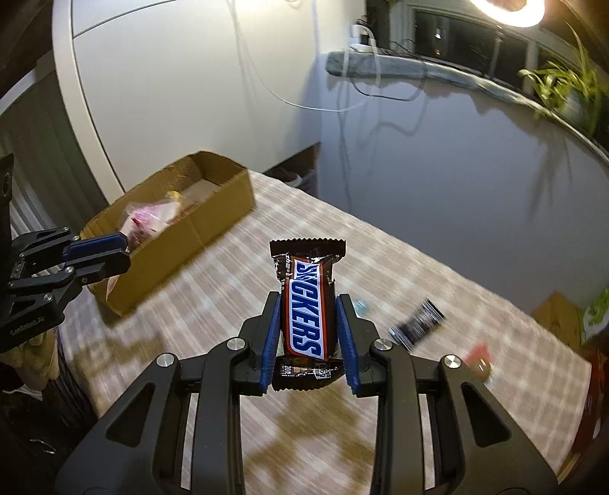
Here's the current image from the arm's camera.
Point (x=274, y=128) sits 60.7 centimeters from the camera.
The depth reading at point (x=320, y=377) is 10.2 centimeters.
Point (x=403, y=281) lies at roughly 23.5 centimeters from the camera.
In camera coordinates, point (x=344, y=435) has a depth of 13.8 centimeters.
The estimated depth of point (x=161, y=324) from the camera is 21.1 centimeters.
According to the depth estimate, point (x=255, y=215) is 32.4 centimeters from the camera.
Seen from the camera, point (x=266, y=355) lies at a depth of 7.5 centimeters.
